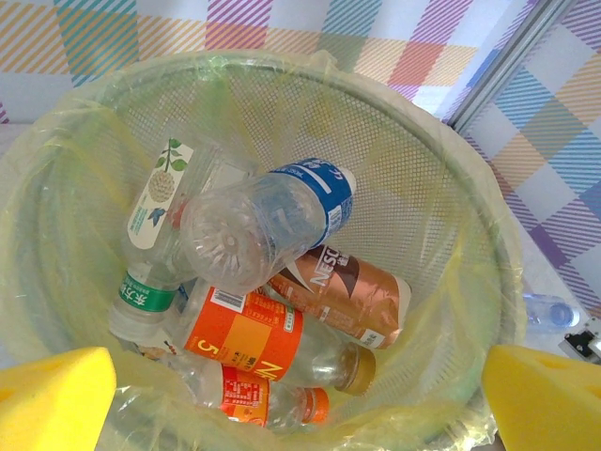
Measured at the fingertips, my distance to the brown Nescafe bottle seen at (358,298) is 18.1cm.
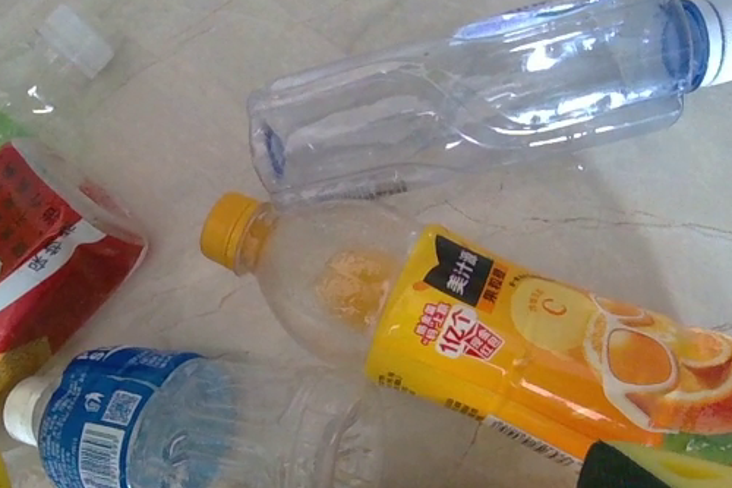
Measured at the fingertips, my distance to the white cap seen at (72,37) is 23.7cm.
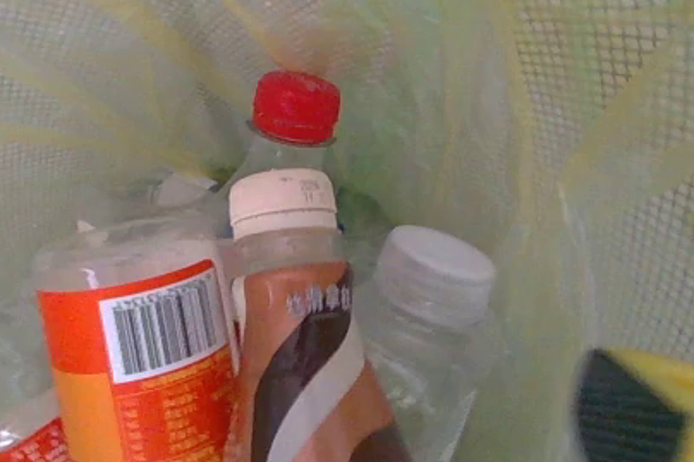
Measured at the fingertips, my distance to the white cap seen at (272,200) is 11.6cm.
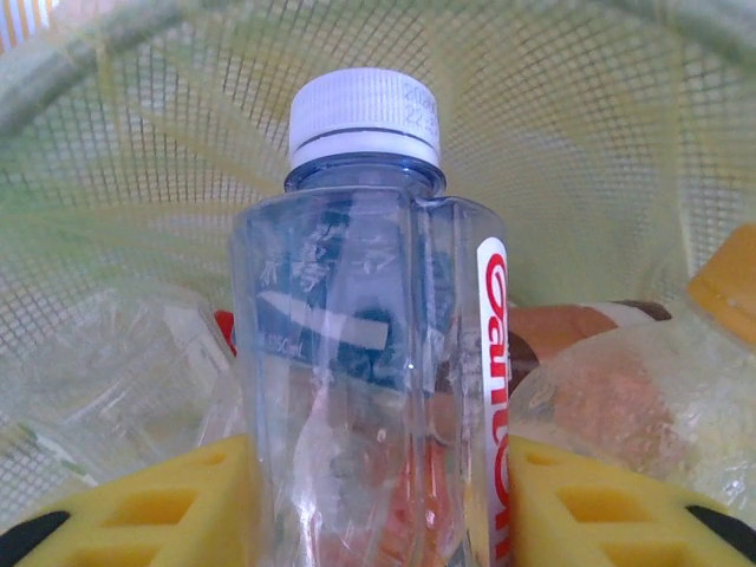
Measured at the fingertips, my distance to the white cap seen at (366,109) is 6.6cm.
